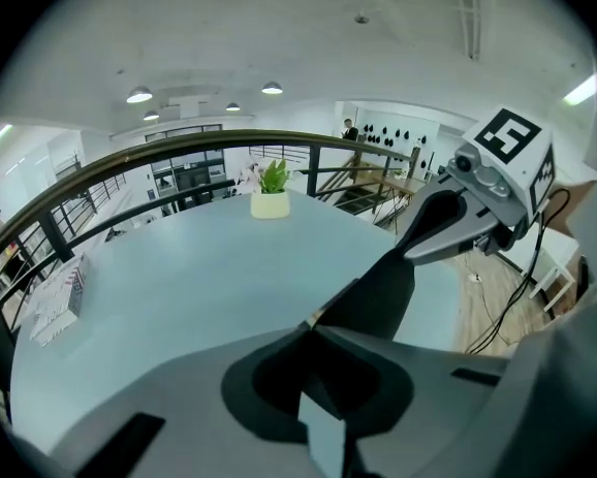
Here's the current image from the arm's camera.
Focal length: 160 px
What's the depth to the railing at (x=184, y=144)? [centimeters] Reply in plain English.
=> The distance from the camera to the railing at (x=184, y=144) is 47.9 centimeters.
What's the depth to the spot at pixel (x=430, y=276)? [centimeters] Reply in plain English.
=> The distance from the camera to the spot at pixel (x=430, y=276) is 29.1 centimeters.
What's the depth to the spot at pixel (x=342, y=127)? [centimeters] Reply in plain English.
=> The distance from the camera to the spot at pixel (x=342, y=127) is 381.7 centimeters.
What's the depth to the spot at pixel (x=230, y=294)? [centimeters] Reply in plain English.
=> The distance from the camera to the spot at pixel (x=230, y=294) is 24.3 centimeters.
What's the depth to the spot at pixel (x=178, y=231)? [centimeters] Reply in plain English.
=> The distance from the camera to the spot at pixel (x=178, y=231) is 39.0 centimeters.
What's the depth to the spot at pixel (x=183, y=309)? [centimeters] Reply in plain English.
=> The distance from the camera to the spot at pixel (x=183, y=309) is 20.9 centimeters.
